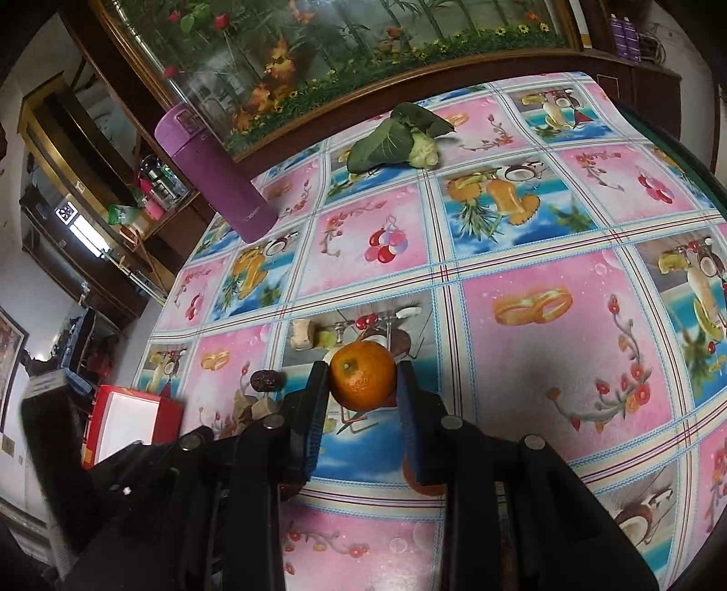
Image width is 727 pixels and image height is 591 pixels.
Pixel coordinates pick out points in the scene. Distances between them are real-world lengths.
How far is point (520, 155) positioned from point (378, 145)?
0.557ft

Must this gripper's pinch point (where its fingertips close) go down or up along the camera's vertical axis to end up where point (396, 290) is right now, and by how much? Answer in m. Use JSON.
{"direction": "up", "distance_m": 0.044}

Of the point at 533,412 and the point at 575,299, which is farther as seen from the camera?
the point at 575,299

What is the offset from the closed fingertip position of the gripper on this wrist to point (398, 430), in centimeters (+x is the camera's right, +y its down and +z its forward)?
(2.1, 3.9, 1.9)

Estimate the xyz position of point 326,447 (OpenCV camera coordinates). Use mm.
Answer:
(-22, 94, 160)

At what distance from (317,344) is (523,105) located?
1.313 feet

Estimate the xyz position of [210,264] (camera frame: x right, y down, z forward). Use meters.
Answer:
(-0.245, -0.058, 0.410)

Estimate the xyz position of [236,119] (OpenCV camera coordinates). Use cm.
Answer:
(-59.6, -87.3, 105.1)

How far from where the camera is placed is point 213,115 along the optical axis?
1029 millimetres

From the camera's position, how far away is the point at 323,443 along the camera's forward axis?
162 millimetres

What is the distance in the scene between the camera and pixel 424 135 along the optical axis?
27.0cm

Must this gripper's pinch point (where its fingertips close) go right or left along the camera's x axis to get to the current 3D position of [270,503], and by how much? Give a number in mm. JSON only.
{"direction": "left", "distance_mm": 21}

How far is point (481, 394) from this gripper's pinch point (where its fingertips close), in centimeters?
6.8

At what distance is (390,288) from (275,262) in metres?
0.16

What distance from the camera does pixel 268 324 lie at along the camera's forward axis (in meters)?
0.25

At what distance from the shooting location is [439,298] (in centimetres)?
18.7

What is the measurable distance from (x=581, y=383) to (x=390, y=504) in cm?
12.3

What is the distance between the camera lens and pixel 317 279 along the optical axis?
0.851 feet

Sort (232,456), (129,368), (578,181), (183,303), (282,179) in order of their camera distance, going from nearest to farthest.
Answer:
1. (232,456)
2. (578,181)
3. (183,303)
4. (282,179)
5. (129,368)

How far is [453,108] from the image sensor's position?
0.31 meters

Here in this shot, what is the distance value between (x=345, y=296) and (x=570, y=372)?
174 millimetres

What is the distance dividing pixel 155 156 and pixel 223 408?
1.84 m

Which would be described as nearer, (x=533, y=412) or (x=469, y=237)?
(x=533, y=412)

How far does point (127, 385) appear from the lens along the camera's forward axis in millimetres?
2025

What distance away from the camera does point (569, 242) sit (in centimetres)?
16.0

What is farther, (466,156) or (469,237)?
(466,156)

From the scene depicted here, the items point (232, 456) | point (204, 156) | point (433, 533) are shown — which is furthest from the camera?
point (204, 156)
